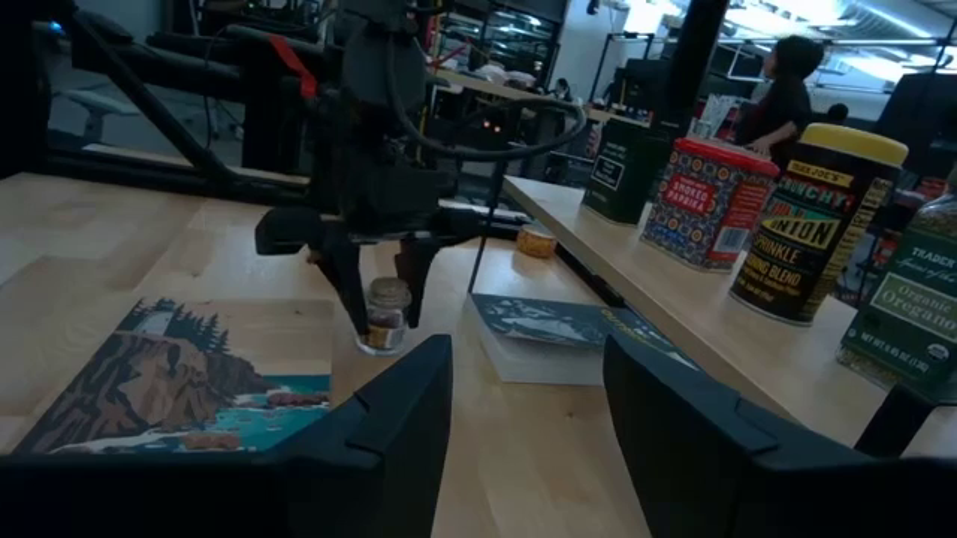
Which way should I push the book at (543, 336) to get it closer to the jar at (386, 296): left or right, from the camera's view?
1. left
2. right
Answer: 1
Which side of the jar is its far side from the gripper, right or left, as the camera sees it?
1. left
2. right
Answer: 1
